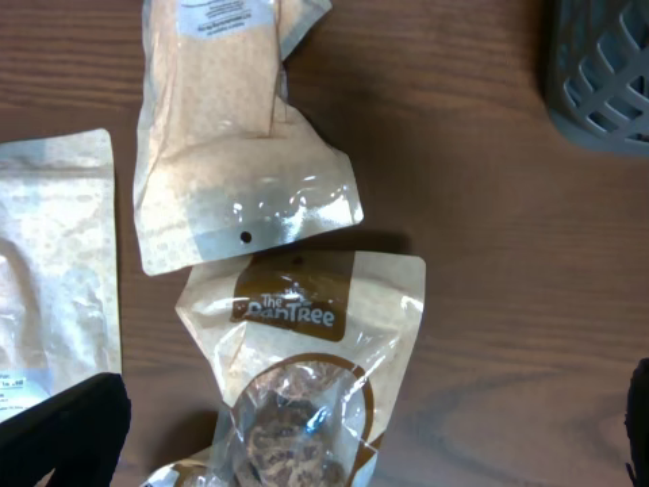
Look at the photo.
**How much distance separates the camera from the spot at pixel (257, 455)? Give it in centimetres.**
24.8 cm

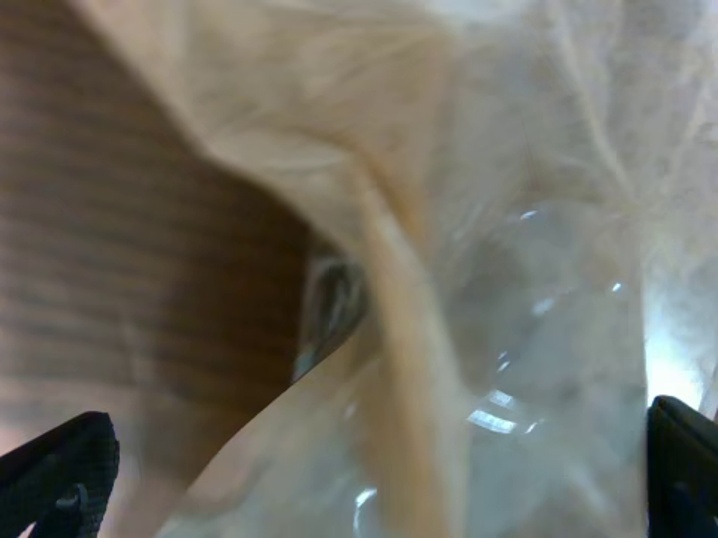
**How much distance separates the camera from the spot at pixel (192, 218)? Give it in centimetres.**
10.6 cm

